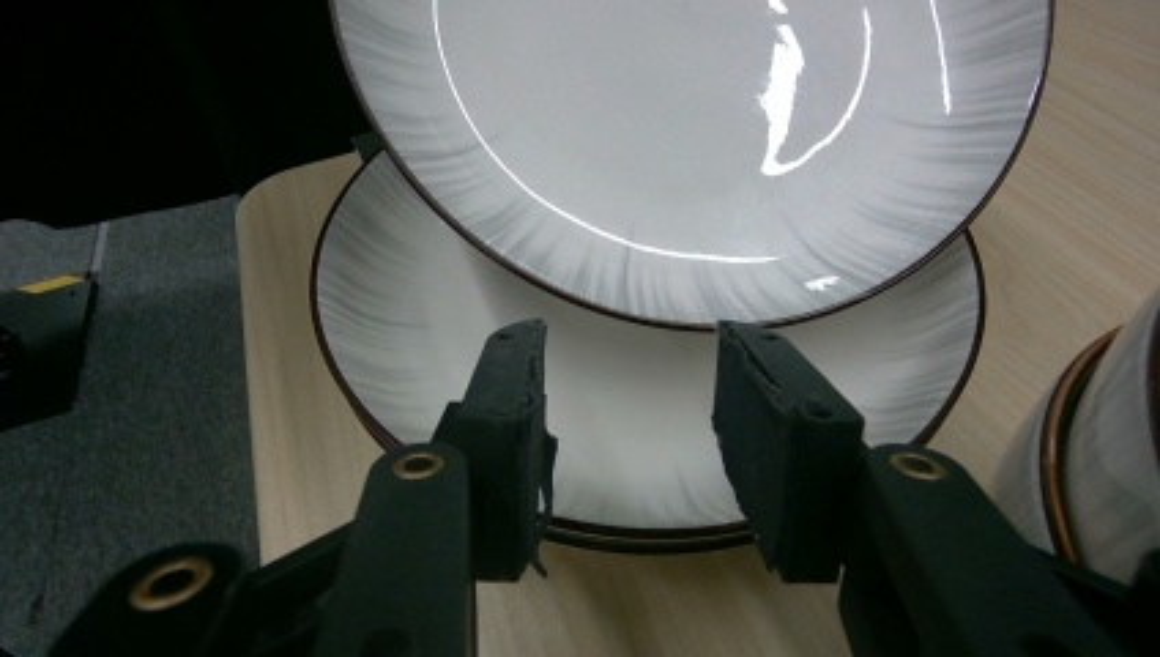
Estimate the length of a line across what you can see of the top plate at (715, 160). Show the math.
Actual span ≈ 15.0 cm
Edge pixels: (400, 162), (1008, 162)
Span in pixels = 1008 − 400 = 608 px
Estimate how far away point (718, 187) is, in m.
0.166
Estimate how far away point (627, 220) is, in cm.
16.0
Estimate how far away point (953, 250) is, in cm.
15.9
